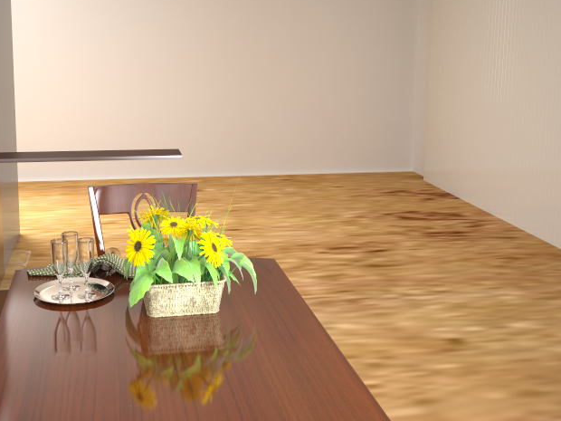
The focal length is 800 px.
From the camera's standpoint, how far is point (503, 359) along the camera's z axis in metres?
3.59

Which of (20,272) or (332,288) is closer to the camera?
(20,272)

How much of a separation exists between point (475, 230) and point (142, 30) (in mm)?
3424

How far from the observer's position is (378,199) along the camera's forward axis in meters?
6.66

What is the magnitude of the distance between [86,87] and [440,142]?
10.5ft

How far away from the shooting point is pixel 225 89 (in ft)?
24.2

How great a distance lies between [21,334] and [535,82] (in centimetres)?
454

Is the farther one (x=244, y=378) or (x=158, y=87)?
(x=158, y=87)

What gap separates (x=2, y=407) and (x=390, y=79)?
261 inches

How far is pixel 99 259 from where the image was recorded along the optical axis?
7.11 feet

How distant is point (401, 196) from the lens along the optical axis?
6772 millimetres

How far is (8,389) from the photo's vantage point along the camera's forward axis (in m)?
1.52

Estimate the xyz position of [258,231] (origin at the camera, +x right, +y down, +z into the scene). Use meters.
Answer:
(-0.16, 0.14, 5.61)

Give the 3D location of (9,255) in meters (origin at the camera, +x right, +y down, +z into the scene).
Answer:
(-1.64, 0.27, 4.80)

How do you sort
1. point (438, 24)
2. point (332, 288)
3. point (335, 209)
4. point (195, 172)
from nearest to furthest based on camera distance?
point (332, 288) → point (335, 209) → point (438, 24) → point (195, 172)

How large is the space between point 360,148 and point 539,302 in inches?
145

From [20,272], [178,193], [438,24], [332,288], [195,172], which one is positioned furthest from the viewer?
[195,172]

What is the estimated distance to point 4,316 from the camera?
1875 mm

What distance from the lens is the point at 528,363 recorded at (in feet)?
11.7

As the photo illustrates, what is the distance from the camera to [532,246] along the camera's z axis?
17.6 feet

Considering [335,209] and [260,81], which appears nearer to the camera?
[335,209]

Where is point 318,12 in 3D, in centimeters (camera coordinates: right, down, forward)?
(36, -185, 739)

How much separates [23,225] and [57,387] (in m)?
4.33
